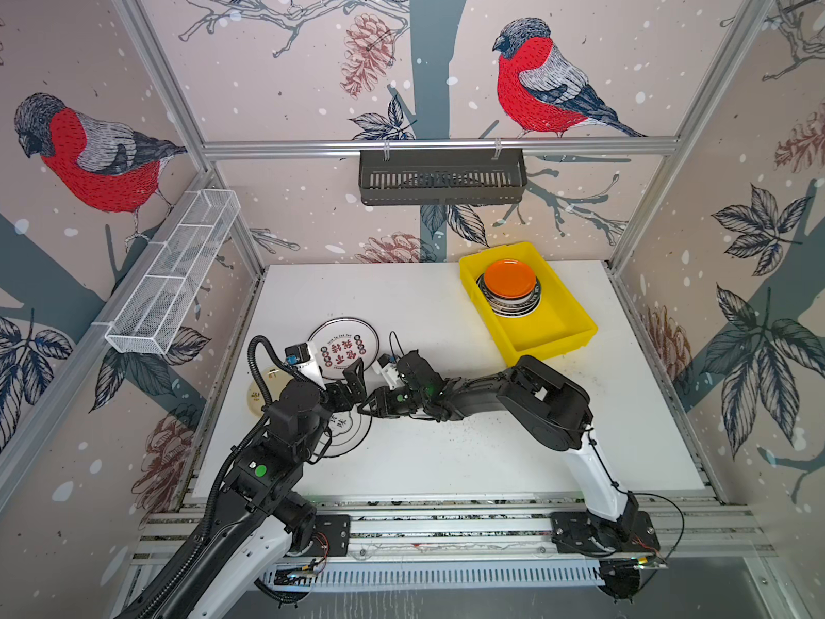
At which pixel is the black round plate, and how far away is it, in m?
(527, 304), 1.085 m
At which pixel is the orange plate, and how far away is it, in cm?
(506, 279), 112.8 cm
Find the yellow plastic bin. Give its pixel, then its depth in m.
(560, 324), 1.103 m
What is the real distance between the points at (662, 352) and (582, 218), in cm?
45.3
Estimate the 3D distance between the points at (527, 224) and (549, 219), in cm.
6.6
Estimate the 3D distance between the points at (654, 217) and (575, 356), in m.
0.48
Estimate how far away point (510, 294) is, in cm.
110.3
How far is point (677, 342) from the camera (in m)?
0.98
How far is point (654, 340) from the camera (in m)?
1.09
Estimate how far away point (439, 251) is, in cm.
125.9
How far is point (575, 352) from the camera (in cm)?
103.6
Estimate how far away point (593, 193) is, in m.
1.11
